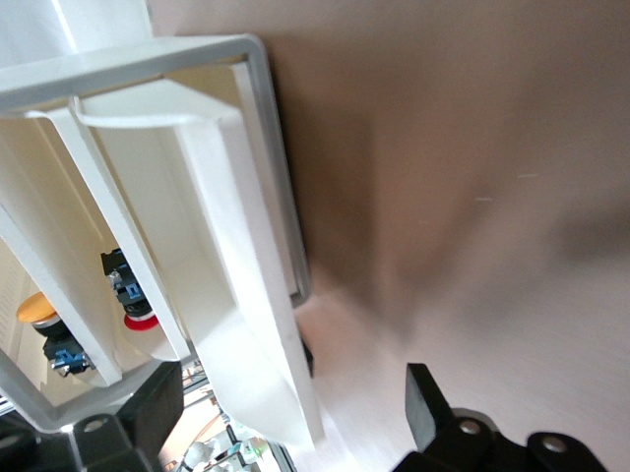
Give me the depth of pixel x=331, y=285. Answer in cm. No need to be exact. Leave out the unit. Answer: 38
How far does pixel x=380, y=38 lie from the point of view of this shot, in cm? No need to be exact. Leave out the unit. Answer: 19
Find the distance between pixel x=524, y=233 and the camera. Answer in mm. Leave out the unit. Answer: 162
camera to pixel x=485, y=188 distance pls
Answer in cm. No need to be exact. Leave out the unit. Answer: 17
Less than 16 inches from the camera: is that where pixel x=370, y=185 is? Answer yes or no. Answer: Yes.
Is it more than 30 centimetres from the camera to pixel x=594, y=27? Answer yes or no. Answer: No.
